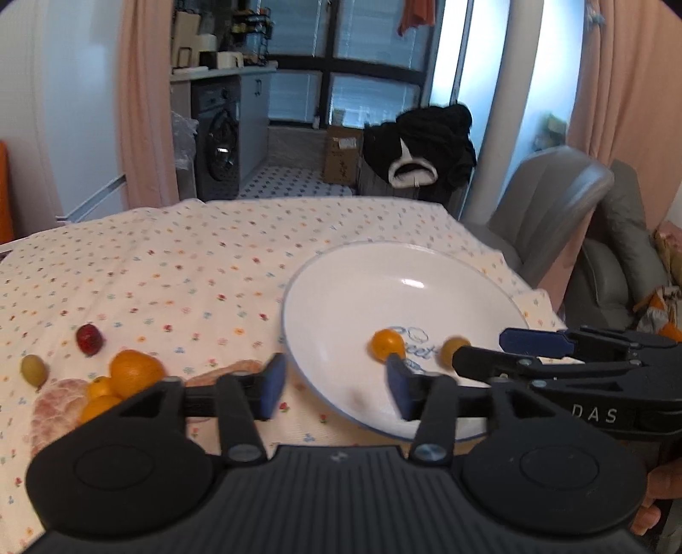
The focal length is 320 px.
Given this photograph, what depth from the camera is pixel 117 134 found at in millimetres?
791

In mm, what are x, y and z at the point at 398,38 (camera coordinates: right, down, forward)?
(487, -1985, 1958)

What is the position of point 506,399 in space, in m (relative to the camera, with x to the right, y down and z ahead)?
(0.047, 0.032, 0.076)

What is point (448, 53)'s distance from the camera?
5.333 ft

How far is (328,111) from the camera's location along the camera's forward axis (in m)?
2.393

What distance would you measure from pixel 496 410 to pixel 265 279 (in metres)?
0.265

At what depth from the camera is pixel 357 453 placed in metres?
0.060

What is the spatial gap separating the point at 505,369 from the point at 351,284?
0.551 feet

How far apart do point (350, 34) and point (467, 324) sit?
2.674 metres

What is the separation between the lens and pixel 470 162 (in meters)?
1.033

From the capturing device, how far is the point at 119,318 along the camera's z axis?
0.790ft

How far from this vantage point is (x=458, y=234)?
439mm

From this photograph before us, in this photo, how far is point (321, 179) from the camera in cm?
248.0

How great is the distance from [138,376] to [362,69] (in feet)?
8.884

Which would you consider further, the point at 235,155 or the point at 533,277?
the point at 235,155

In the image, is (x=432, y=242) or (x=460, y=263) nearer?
(x=460, y=263)

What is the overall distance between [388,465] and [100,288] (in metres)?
0.332

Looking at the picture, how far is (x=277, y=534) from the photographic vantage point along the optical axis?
0.125ft

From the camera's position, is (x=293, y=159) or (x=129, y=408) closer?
(x=129, y=408)

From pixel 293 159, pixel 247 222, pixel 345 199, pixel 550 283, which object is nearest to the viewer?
pixel 247 222

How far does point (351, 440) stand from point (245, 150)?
2256 mm

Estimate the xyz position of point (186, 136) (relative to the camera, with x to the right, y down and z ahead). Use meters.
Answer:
(-0.670, -0.661, 1.181)

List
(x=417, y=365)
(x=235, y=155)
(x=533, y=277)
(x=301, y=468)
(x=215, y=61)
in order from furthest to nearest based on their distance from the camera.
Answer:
(x=235, y=155) > (x=215, y=61) > (x=533, y=277) > (x=417, y=365) > (x=301, y=468)
